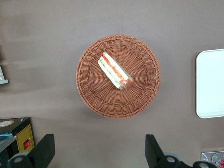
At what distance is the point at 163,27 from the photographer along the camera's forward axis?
56.1 cm

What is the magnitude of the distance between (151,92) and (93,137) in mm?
302

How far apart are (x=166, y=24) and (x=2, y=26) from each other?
1.939 feet

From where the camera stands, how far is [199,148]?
0.639 meters

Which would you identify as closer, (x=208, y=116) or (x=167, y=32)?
(x=167, y=32)

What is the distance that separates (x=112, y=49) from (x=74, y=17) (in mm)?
175

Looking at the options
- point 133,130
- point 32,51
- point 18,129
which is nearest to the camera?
point 18,129

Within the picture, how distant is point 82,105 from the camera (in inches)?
24.00

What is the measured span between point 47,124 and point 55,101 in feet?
0.342

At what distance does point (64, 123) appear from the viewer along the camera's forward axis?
62.3 centimetres

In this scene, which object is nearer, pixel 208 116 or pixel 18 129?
pixel 18 129

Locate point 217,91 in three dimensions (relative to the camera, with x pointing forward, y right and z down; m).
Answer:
(0.597, 0.410, 0.031)

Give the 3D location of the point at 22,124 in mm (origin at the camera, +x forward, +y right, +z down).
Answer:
(560, -327, 148)

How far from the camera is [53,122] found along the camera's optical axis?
2.039 ft

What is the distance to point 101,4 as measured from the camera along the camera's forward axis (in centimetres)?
54.9

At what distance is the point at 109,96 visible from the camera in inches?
23.30

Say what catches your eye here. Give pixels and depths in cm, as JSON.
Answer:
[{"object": "tray", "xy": [219, 83], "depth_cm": 59.2}, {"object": "basket", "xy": [91, 93], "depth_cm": 58.1}, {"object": "sandwich", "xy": [115, 71], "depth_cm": 48.6}]

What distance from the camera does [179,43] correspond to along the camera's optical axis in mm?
569
